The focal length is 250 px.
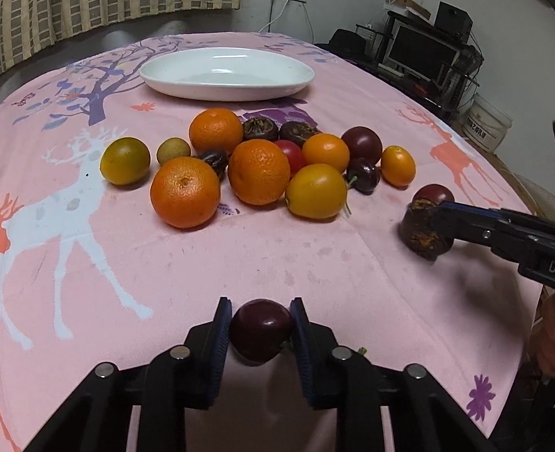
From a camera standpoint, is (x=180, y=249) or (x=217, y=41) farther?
(x=217, y=41)

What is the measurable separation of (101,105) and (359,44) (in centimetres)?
130.8

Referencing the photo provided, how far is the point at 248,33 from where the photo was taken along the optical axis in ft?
2.080

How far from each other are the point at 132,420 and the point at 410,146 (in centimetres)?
37.3

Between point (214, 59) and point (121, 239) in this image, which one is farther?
point (214, 59)

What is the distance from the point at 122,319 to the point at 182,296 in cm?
3.6

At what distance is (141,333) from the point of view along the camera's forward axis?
0.343 ft

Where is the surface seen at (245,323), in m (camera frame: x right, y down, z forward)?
(-0.014, 0.042, 0.103)

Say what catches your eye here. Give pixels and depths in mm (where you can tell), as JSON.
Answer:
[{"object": "empty white oval dish", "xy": [226, 72], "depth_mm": 354}, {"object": "cherry tomato", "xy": [289, 154]}]

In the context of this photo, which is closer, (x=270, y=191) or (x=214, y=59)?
(x=270, y=191)

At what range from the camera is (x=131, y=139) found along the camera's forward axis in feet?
0.514

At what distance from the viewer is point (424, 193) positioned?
178 millimetres

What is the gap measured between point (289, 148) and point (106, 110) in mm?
247

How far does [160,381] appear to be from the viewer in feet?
0.187

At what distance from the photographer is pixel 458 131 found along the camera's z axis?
100.3cm

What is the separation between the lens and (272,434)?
8.3 cm

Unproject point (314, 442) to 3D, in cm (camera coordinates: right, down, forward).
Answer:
(1.9, 9.7, 8.2)

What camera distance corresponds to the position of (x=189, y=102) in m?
0.264
